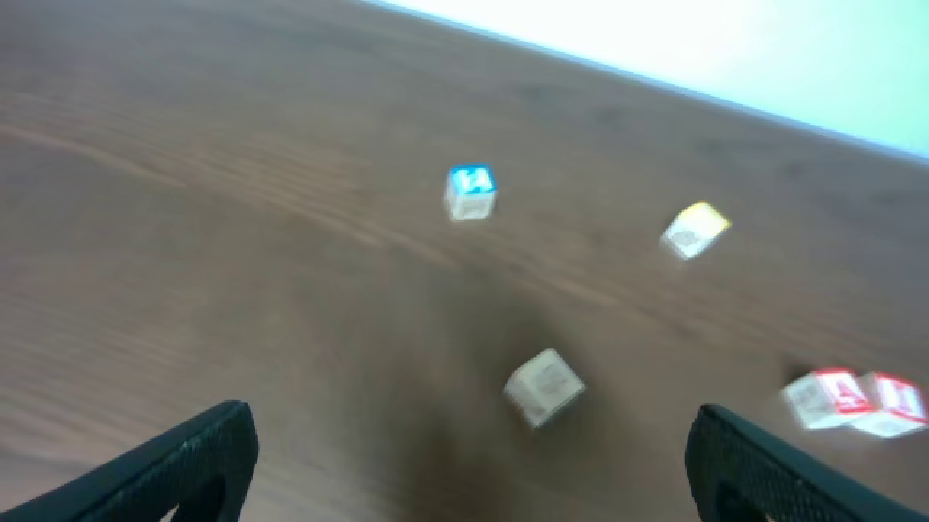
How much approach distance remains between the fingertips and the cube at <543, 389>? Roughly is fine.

I'd say 14 cm.

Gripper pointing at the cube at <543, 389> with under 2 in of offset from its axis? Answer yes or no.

No.

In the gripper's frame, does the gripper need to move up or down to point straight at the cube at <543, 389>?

It's down in the gripper's frame.

